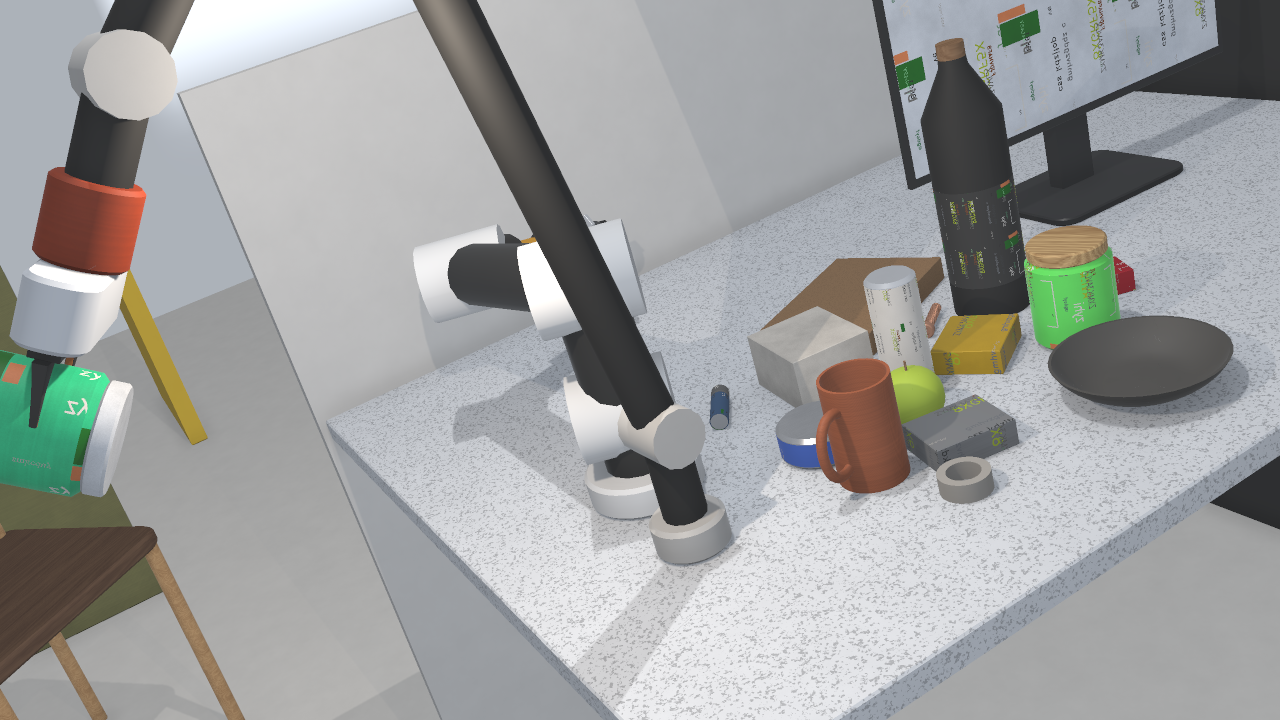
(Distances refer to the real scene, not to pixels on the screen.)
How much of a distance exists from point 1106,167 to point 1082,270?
539mm

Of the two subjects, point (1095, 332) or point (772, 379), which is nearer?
point (1095, 332)

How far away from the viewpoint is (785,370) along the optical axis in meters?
1.352

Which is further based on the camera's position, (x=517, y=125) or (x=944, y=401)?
(x=944, y=401)

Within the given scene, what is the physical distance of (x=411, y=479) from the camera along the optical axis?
146.5cm

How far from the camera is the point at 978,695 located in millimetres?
2003

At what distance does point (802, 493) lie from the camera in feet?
3.969

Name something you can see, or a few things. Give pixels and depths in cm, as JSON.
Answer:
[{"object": "can", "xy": [897, 317], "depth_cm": 127.6}, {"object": "jar", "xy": [63, 429], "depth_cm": 82.0}]

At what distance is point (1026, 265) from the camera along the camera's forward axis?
1.315 metres

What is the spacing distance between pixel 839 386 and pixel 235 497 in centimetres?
261.0

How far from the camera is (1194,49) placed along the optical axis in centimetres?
173.4

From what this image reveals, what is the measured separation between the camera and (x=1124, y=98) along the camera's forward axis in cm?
202.0

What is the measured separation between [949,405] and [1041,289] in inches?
6.92

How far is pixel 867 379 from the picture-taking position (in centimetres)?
119.7

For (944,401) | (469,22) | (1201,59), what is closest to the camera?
(469,22)

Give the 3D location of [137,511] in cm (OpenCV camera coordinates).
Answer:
(-140.6, 42.4, 353.3)

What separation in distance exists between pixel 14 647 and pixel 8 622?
102 millimetres

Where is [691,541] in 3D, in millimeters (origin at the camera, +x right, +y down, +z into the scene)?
(46, 163, 1137)
